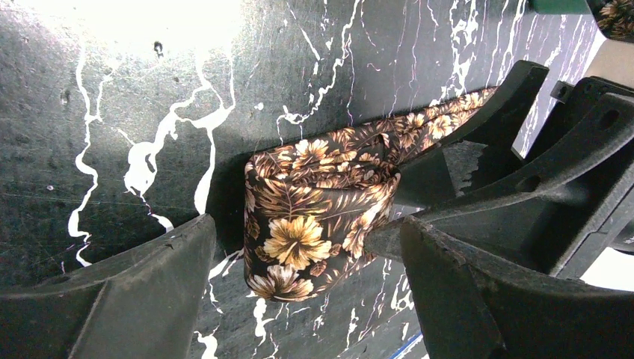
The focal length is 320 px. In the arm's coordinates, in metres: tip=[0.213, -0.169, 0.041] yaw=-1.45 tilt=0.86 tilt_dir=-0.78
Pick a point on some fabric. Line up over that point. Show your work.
Fabric: at (304, 265)
Where the gripper would land: (305, 220)
Error right in the picture ≈ -0.007 m
Error up in the picture ≈ -0.017 m
Picture right, in the arm's axes = (cos(yaw), sin(yaw)) = (cos(-1.45), sin(-1.45)) = (0.121, -0.993)
Picture up, in the arm's axes = (-sin(yaw), cos(yaw)) = (0.993, 0.121)
Move = error right * picture right + error up * picture up = -0.007 * (0.121, -0.993) + (-0.017) * (0.993, 0.121) = (-0.018, 0.005) m
New position = tip + move = (0.213, -0.169) + (-0.018, 0.005) = (0.195, -0.164) m
Distance to move = sqrt((-0.018)^2 + 0.005^2) = 0.019 m
Already lined up (within 0.02 m)? 0.019 < 0.02, so yes
